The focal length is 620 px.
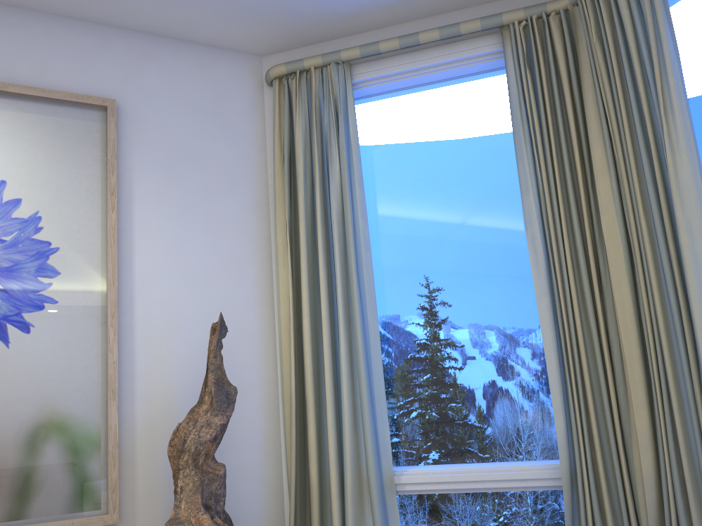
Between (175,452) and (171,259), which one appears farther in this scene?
(171,259)

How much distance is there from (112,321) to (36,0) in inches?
44.8

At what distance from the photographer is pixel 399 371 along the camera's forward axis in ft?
7.49

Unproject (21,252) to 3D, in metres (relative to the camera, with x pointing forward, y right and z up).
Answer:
(2.03, -1.07, 0.03)

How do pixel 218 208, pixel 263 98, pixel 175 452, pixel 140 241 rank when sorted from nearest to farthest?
1. pixel 175 452
2. pixel 140 241
3. pixel 218 208
4. pixel 263 98

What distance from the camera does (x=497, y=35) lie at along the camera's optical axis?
7.68 feet

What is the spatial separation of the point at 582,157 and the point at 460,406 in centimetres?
96

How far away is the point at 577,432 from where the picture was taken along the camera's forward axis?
1958 millimetres

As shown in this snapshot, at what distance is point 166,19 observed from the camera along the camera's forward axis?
2350 millimetres

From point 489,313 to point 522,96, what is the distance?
0.78m

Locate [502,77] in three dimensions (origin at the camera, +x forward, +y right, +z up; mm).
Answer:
(2399, 573, 701)

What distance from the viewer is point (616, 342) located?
1.99 m

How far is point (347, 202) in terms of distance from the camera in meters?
2.30

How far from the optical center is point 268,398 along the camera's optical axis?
230 cm

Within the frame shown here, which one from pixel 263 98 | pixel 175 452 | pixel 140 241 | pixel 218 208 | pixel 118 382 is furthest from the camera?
pixel 263 98

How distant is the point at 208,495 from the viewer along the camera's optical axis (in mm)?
1908

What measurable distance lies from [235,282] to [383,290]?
559mm

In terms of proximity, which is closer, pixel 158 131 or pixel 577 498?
pixel 577 498

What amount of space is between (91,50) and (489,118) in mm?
1484

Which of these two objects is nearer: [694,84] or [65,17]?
[694,84]

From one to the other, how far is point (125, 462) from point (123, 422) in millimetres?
129

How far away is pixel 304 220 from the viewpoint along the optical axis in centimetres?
233

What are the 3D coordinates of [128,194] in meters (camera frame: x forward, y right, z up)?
(2.24, -0.80, 0.24)
